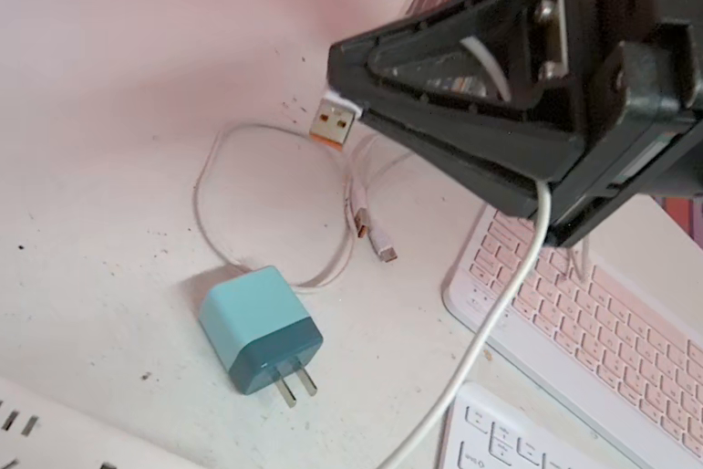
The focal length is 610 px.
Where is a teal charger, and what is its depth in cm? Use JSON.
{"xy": [261, 332], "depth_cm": 26.8}
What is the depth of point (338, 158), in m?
0.403
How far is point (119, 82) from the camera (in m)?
0.357
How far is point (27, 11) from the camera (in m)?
0.358
